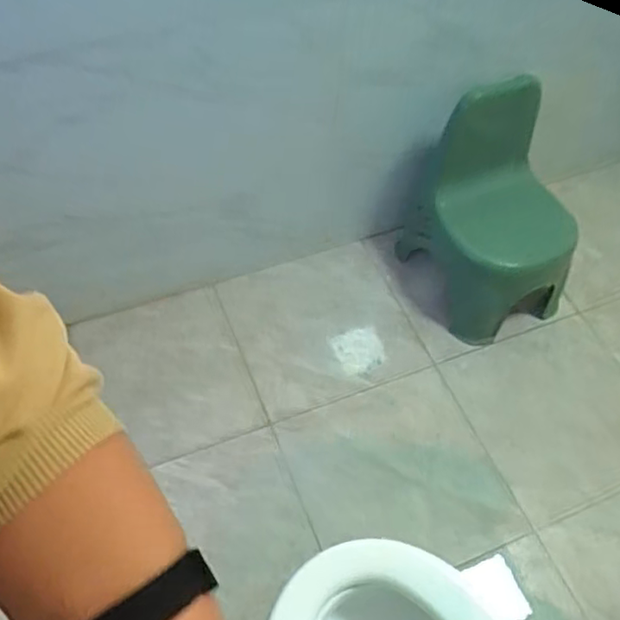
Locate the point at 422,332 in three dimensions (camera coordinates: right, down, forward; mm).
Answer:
(257, 50, 1446)

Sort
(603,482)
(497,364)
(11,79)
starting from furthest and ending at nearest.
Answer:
(497,364) → (603,482) → (11,79)

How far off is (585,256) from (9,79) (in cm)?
130.8

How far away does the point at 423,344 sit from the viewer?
4.680 ft

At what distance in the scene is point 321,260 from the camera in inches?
59.82

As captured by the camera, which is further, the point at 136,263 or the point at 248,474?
the point at 136,263

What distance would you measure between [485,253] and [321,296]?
1.217 feet

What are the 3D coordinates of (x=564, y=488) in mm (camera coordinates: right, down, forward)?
(505, 354, 1259)

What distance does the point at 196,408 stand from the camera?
1.301 metres

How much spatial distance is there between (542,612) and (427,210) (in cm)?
80.4

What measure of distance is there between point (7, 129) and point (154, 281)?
1.662 feet

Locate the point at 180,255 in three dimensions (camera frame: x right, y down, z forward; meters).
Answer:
(-0.292, -0.123, 1.424)

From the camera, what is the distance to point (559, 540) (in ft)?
3.973

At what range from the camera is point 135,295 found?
1.505 m

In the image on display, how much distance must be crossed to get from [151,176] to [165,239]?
171 millimetres

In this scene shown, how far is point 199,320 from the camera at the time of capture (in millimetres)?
1410

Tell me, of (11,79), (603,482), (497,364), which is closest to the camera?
(11,79)

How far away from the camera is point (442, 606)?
77.1 cm

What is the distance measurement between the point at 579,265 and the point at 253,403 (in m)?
0.871

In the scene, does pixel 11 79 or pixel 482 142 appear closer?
pixel 11 79

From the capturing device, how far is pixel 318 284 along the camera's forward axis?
57.38 inches

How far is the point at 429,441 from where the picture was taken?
127.9cm

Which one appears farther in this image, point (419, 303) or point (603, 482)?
point (419, 303)
